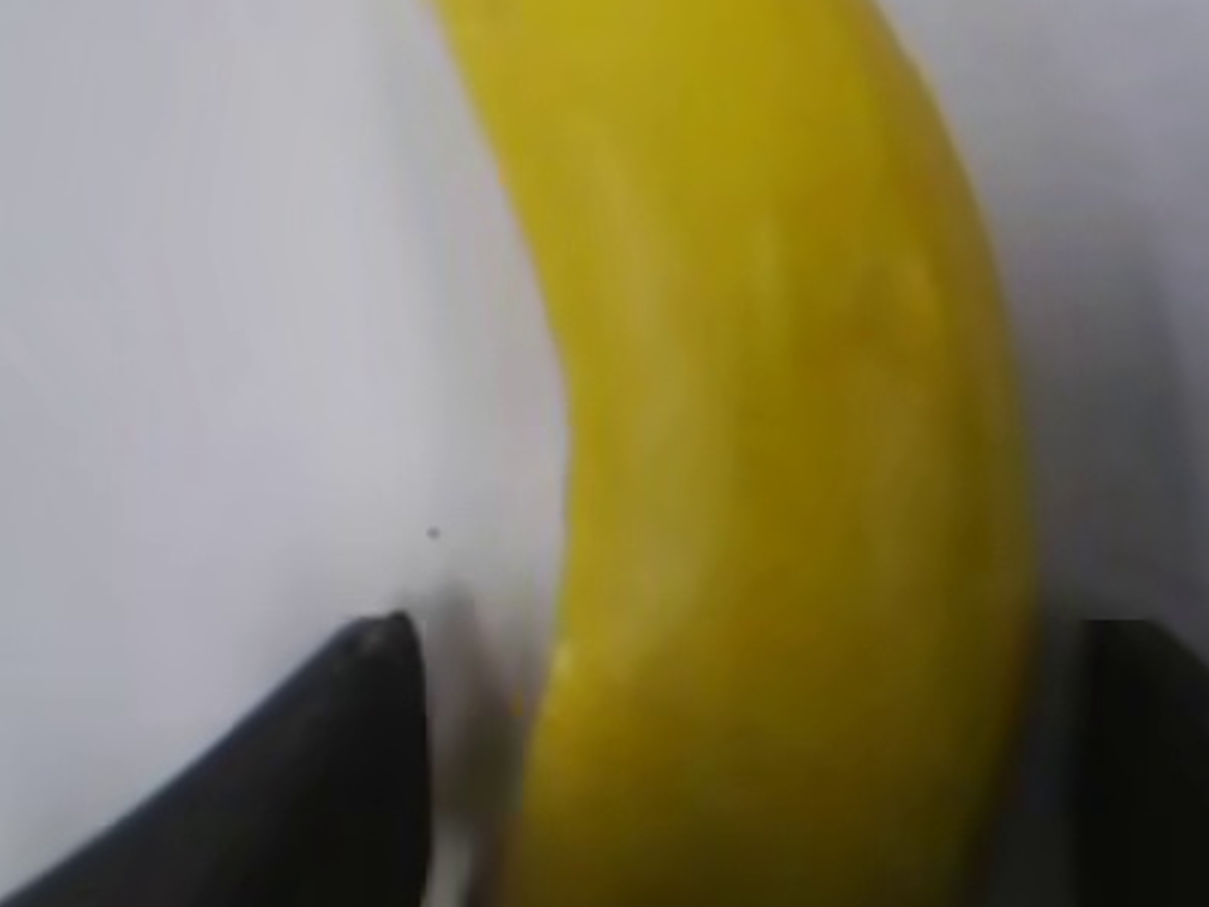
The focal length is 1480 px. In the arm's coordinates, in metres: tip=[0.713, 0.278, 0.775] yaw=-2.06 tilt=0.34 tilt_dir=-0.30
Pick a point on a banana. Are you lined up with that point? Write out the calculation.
Banana: at (766, 470)
Where the gripper would land: (753, 736)
Error right in the image ≈ 0.002 m
Error up in the image ≈ 0.025 m
Image right, in the arm's axes = (cos(yaw), sin(yaw)) = (cos(-2.06), sin(-2.06)) = (-0.470, -0.883)
Image up, in the arm's axes = (-sin(yaw), cos(yaw)) = (0.883, -0.470)
Move = error right × image right + error up × image up = 0.002 × (-0.470, -0.883) + 0.025 × (0.883, -0.470) = (0.021, -0.014) m
Goal = tip + move = (0.713, 0.278) + (0.021, -0.014) = (0.734, 0.264) m
Distance to move = √(0.021² + (-0.014)²) = 0.025 m
Lined up (within 0.02 m)? 0.025 ≥ 0.02, so no
